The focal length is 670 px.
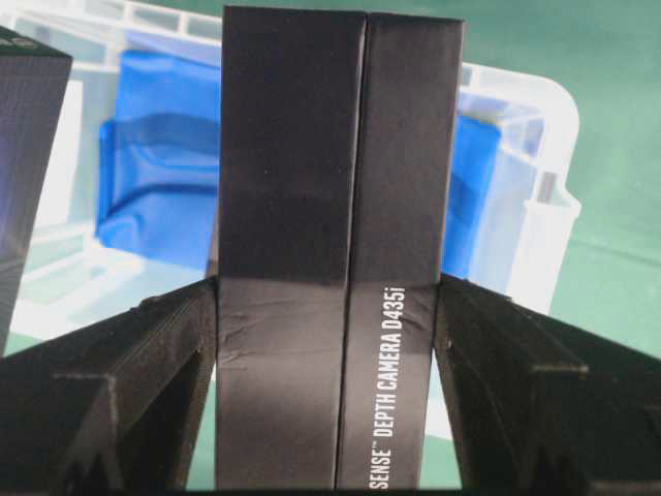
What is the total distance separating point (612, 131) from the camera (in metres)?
0.473

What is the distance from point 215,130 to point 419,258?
15.61 inches

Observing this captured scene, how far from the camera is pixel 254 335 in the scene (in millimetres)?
151

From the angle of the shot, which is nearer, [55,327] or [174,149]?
[55,327]

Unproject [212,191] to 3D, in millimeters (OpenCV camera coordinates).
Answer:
(-88, -52, 523)

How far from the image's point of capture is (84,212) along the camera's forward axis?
0.543 meters

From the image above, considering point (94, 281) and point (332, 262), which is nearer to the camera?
point (332, 262)

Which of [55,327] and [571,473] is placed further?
[55,327]

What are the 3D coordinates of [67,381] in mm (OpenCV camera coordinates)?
(-34, 16, 88)

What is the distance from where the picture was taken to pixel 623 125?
471 millimetres

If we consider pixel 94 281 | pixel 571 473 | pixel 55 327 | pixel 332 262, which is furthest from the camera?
pixel 94 281

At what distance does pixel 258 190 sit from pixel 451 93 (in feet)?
0.142

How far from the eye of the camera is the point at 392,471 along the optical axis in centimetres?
15.5

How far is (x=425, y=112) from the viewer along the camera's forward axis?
131 millimetres

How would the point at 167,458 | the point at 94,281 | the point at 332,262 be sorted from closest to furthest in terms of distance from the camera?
the point at 167,458 → the point at 332,262 → the point at 94,281

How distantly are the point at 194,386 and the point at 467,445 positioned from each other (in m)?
0.054

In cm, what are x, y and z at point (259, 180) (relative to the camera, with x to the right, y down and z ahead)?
(-1.4, -1.6, 13.9)

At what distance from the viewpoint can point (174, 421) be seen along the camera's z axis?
0.124 metres

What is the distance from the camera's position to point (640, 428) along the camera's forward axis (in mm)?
79

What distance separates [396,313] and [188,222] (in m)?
0.405

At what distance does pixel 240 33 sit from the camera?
126 millimetres

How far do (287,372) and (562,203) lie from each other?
22.0 cm

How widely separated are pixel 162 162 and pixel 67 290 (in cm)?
12.1
